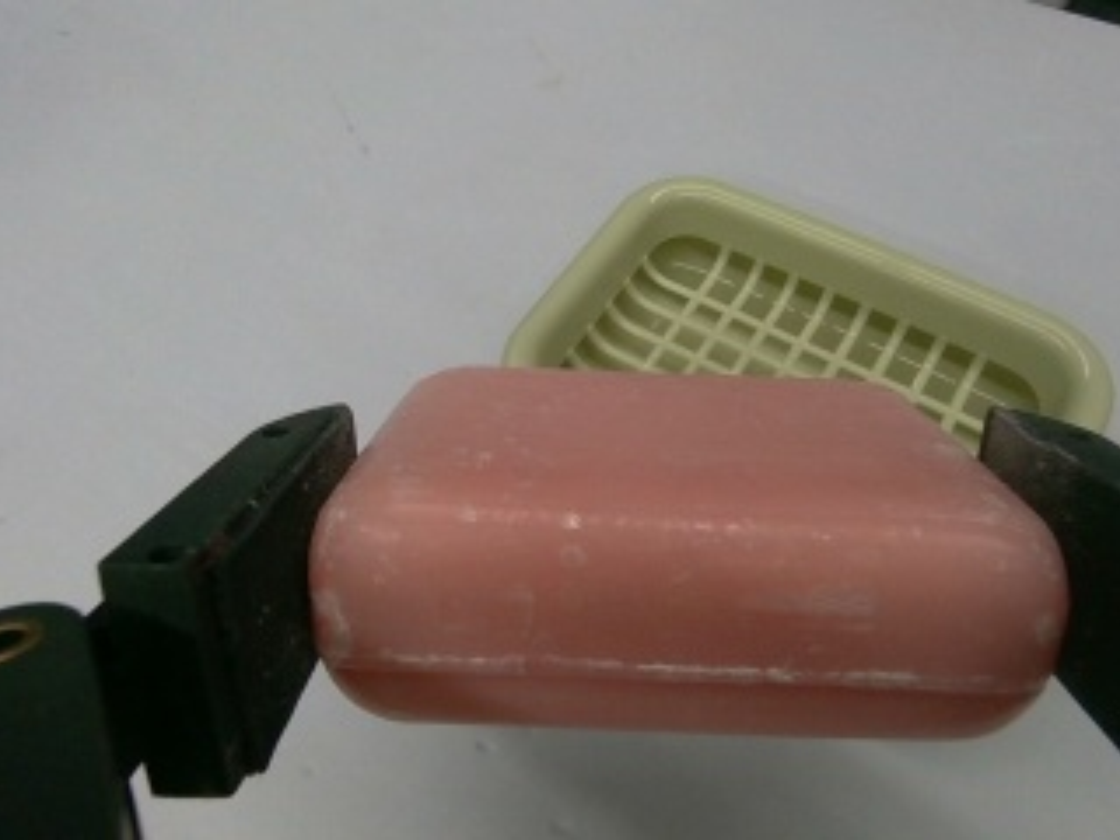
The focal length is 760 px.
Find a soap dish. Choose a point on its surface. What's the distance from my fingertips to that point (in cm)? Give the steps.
Where the fingertips would meet: pixel (660, 463), depth ≈ 11.2 cm
Soap dish: pixel (712, 285), depth ≈ 20.3 cm
Forward = object depth - fingertip depth = 20.3 - 11.2 = 9.1 cm
Right of the fingertips ≈ 2.1 cm
Down from the fingertips ≈ -4.2 cm
Total distance = √(forward² + right² + down²) = √(9.1² + 2.1² + (-4.2)²) = 10.2 cm
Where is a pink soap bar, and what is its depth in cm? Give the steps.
Position in the image: (631, 551)
Edges: (317, 538), (1062, 567)
Apparent size = √((1062 - 317)² + (567 - 538)²) = 746 px
Real size ≈ 7.1 cm
Distance from the camera = focal length × real size / apparent size = 760 × 7.1 / 746 = 7.2 cm
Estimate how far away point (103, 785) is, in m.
0.047
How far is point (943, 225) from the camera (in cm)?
22.9
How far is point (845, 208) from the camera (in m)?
0.235
